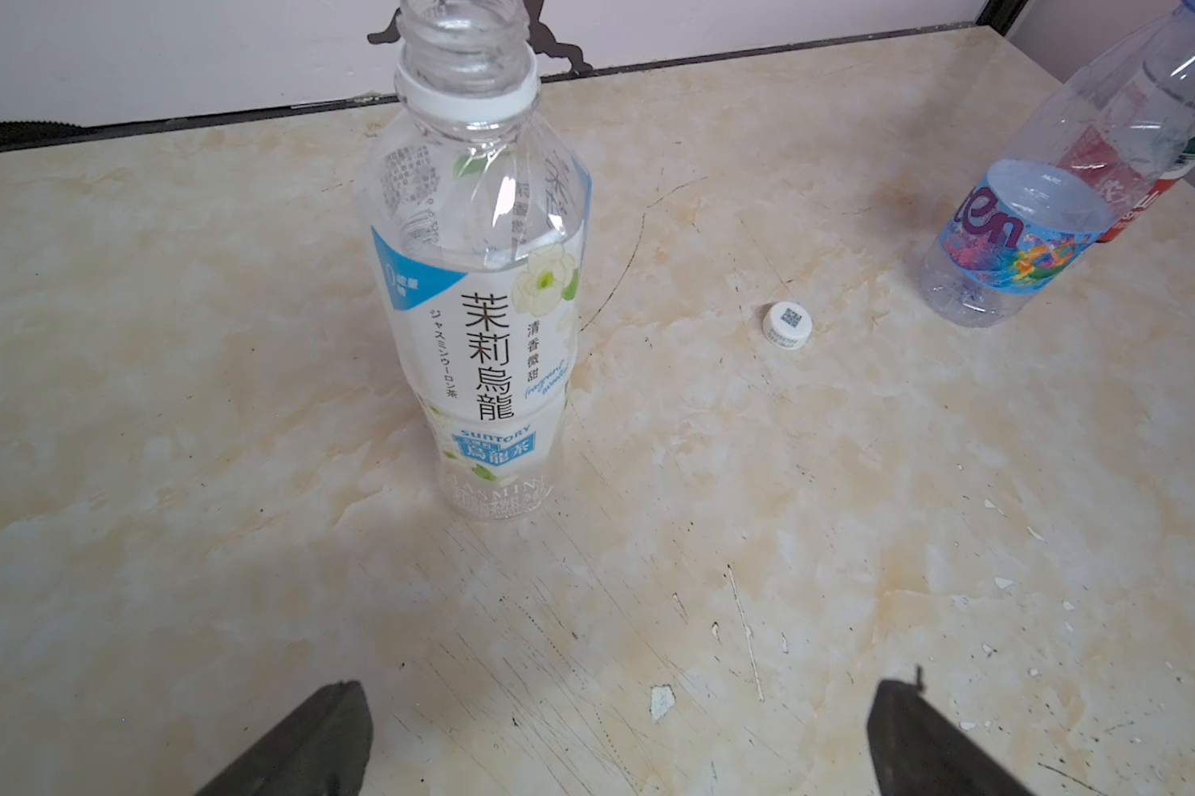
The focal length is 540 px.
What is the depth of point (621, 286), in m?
0.36
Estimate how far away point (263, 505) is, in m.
0.26
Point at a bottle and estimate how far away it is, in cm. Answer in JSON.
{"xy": [474, 184], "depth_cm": 12.5}
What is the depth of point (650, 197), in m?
0.41
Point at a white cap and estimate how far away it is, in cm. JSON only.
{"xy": [785, 324], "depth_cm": 34.7}
